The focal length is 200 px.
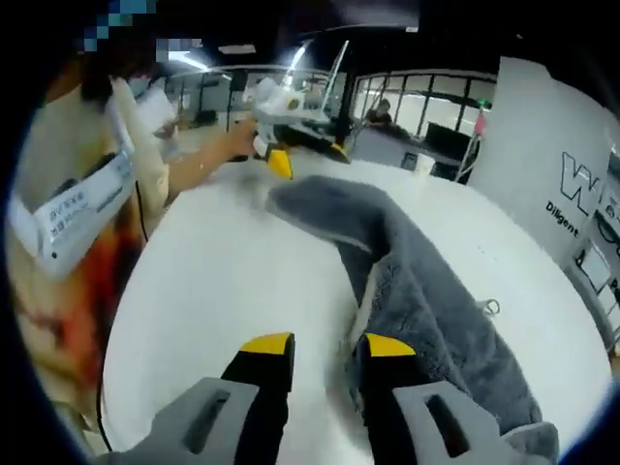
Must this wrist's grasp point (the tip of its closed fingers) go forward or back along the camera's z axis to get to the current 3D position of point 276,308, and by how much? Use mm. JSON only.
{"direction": "forward", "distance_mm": 58}

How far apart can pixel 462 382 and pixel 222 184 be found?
0.491 metres

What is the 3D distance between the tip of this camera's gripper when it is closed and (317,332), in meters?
0.054

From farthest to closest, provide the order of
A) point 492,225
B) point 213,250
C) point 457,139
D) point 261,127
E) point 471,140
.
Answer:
point 457,139
point 471,140
point 492,225
point 261,127
point 213,250

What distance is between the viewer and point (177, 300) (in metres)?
0.164

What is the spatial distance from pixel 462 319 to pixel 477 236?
30.7 cm

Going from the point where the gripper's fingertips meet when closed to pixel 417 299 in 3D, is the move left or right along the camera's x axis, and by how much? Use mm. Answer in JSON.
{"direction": "right", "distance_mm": 95}

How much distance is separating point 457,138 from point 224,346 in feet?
12.567

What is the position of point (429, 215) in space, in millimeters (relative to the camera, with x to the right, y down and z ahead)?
(246, -58, 418)

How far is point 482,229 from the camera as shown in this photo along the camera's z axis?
44.1cm

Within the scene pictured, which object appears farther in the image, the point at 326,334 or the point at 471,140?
the point at 471,140

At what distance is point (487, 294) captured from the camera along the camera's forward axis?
0.238 metres

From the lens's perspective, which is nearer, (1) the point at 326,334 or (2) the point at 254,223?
(1) the point at 326,334

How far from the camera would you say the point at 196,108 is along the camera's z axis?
9.847ft

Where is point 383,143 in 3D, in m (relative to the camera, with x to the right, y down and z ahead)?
(0.740, -1.167, 2.183)

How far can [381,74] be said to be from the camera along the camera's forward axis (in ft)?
13.300

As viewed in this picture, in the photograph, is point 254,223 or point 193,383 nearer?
point 193,383

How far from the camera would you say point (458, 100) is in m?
2.412

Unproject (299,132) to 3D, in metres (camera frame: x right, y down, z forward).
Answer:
(-0.040, -0.202, 0.341)

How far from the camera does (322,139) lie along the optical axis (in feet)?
1.141

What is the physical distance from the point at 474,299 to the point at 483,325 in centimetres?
4.7

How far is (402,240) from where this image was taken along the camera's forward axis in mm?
293

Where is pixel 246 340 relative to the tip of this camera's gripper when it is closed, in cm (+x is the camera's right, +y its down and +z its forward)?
(-7.5, 3.0, 2.5)

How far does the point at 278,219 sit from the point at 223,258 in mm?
111

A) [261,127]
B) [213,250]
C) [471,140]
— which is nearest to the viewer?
[213,250]

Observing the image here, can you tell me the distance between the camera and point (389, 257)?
0.251 metres

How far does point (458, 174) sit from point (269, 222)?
9.217ft
